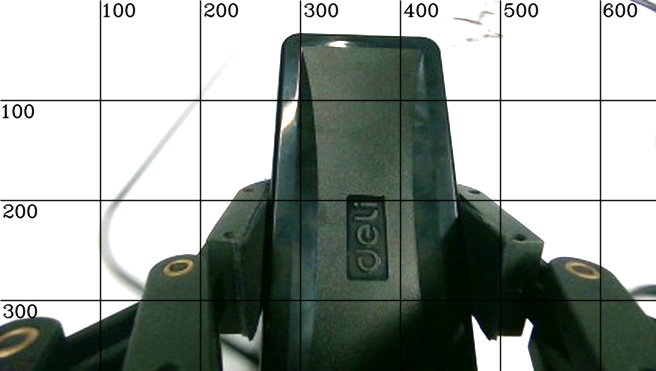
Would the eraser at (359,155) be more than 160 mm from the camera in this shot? Nope
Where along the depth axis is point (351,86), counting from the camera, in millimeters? About 89 mm
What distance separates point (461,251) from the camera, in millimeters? About 76 mm
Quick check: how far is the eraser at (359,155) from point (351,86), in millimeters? About 20 mm
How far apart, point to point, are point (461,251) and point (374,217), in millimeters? About 21 mm
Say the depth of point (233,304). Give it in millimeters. About 66 mm
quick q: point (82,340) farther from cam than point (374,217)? Nope
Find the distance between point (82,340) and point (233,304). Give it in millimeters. About 25 mm
